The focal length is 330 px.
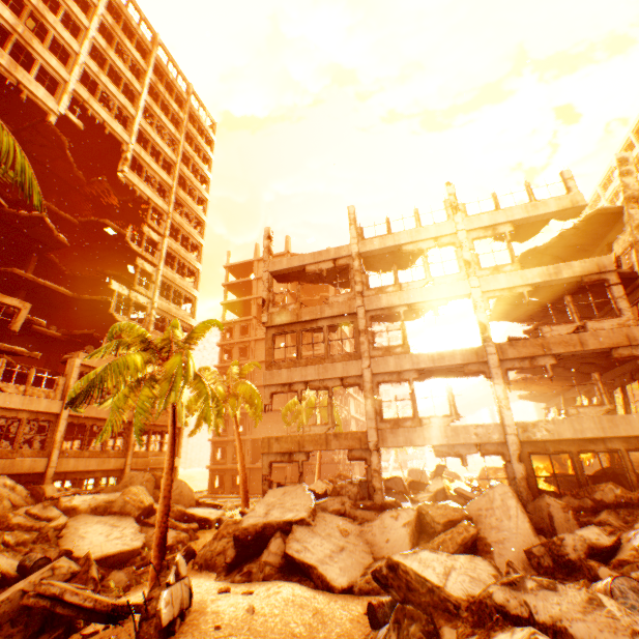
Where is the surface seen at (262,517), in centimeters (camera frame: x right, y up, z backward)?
(-187, -647, -1079)

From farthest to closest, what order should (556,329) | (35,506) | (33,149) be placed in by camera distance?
(33,149), (35,506), (556,329)

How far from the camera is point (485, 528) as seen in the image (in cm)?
951

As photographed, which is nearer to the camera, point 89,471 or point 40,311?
point 89,471

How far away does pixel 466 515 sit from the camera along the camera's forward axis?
9.67 metres

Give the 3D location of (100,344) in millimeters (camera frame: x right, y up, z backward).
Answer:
(-17590, -1994, -26573)

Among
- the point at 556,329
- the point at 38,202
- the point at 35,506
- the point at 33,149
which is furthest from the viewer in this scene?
the point at 33,149

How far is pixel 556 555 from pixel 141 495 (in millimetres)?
16203

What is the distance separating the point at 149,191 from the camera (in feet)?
92.1

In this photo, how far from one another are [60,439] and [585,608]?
2296 centimetres

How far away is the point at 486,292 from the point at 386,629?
12489 mm

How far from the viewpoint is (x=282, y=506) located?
11.4 metres

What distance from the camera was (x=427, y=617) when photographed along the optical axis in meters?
4.53

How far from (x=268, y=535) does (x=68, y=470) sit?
14.8m

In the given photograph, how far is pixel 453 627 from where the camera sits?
422 cm

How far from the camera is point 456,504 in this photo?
1022 cm

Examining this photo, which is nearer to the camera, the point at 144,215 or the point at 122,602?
the point at 122,602

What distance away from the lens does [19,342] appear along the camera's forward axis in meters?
25.6

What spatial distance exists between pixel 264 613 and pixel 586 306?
58.2 ft

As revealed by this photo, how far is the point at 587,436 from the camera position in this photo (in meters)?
11.3

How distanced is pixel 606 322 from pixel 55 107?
105 feet

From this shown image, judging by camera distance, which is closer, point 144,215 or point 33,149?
point 33,149

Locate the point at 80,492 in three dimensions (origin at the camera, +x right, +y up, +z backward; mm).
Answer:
(-11574, -8362, -15913)
